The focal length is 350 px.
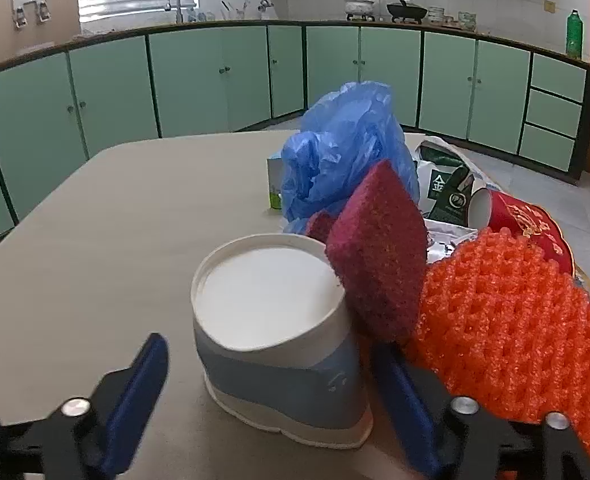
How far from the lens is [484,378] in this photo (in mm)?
92

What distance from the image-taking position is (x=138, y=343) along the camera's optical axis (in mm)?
175

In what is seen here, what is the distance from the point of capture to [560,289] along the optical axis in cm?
10.1

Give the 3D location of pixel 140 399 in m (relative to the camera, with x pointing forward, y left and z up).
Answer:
(0.080, 0.041, -0.043)

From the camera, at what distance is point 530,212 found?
0.740 feet

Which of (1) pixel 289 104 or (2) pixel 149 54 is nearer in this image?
(2) pixel 149 54

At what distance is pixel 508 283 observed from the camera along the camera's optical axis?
108 mm

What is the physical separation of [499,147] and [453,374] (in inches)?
89.52

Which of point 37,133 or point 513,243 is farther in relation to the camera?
point 37,133

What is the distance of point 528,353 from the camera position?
0.090 m

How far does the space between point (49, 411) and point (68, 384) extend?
2.0 cm

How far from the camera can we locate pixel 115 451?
2.34 inches

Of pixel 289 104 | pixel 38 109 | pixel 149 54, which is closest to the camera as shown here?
pixel 38 109

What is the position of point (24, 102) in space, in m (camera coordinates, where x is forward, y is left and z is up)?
(1.040, 1.117, 0.585)

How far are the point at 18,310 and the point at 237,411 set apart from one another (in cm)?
18.3

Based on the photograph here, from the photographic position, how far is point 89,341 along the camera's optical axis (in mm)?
173

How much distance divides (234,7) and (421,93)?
158.8cm

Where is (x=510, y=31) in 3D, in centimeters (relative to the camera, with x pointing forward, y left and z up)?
(181.2, -158.9, 149.3)

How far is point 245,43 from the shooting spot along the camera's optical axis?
1911mm

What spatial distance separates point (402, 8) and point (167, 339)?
255.7 cm

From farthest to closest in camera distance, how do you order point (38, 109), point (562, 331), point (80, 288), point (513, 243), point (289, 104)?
point (289, 104) > point (38, 109) > point (80, 288) > point (513, 243) > point (562, 331)

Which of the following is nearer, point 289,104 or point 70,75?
point 70,75

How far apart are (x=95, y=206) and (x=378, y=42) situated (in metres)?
2.290
